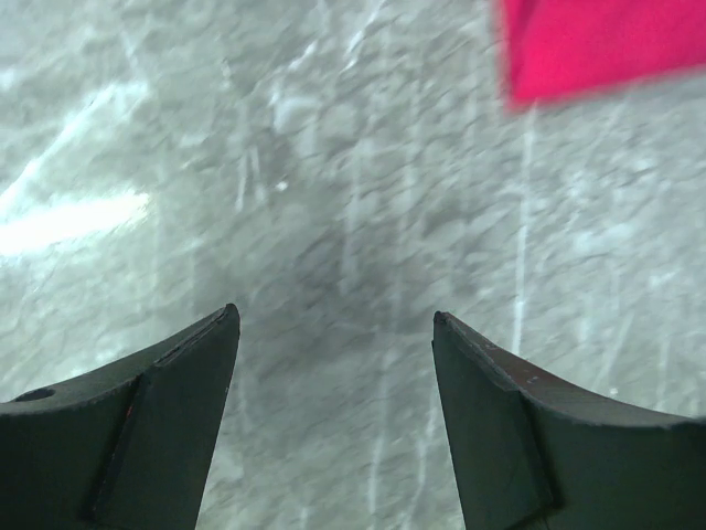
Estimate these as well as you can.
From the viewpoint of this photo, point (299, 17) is 20 centimeters away.
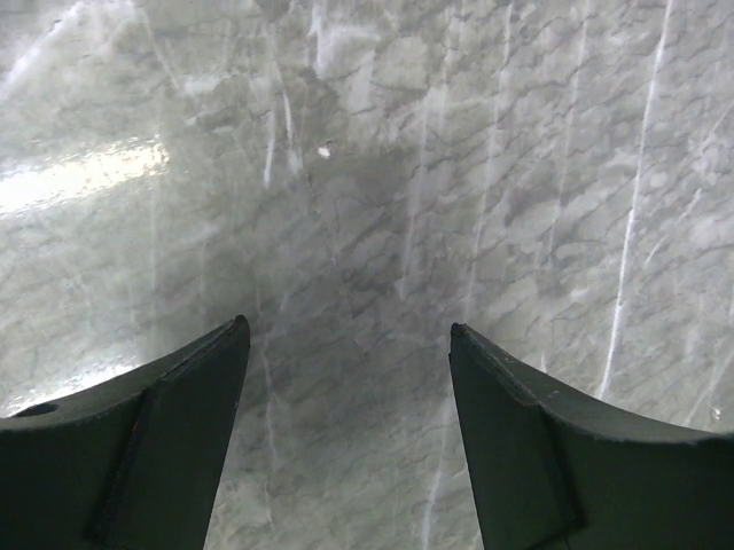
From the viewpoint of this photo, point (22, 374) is 14 centimeters away.
